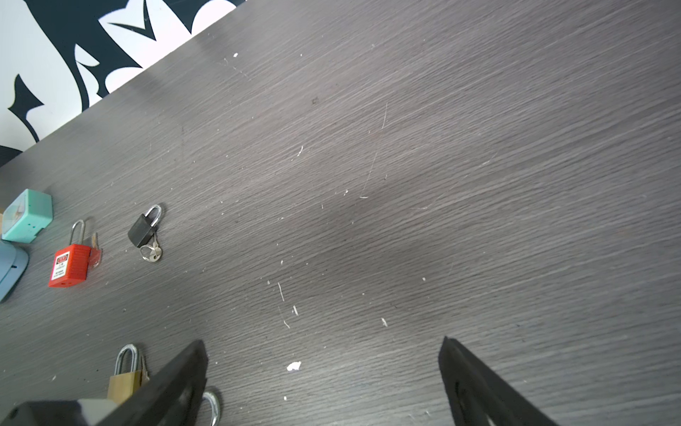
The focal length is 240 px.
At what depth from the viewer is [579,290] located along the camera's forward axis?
5.91 inches

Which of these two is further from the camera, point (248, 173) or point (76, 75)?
point (76, 75)

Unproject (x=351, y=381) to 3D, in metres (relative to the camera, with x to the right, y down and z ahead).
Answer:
(0.019, 0.116, 0.178)

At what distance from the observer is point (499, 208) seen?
0.179 metres

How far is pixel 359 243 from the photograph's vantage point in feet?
0.679

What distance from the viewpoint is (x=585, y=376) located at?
0.138 meters

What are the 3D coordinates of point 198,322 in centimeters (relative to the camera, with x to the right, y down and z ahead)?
(-12.7, 10.0, 23.9)

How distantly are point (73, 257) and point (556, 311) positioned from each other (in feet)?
1.663

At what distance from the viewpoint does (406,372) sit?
0.168 m

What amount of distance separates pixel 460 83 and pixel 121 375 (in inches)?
16.74

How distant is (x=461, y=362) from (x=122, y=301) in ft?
1.173

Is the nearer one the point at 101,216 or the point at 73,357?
the point at 73,357

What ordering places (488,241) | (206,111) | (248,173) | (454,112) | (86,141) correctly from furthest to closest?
1. (86,141)
2. (206,111)
3. (248,173)
4. (454,112)
5. (488,241)

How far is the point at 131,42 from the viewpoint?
0.440 meters

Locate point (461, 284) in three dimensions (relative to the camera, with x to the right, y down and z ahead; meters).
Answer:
(0.098, 0.047, 0.173)

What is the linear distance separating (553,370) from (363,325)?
0.117 m

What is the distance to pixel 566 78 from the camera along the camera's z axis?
19.0 cm

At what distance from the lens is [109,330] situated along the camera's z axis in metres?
0.278

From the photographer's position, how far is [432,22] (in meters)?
0.253

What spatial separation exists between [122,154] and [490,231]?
0.503 metres

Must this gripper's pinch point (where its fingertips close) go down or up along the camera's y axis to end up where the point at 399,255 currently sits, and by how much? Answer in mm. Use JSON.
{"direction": "up", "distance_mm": 20}

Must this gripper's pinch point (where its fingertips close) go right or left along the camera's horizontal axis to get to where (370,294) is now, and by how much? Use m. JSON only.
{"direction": "right", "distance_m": 0.037}

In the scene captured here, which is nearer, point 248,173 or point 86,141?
point 248,173

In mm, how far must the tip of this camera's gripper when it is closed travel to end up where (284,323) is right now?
126

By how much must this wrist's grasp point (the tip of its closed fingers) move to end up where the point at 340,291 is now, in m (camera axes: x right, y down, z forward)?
(0.013, 0.010, 0.106)

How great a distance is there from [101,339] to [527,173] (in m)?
0.458

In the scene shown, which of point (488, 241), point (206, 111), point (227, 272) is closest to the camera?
point (488, 241)
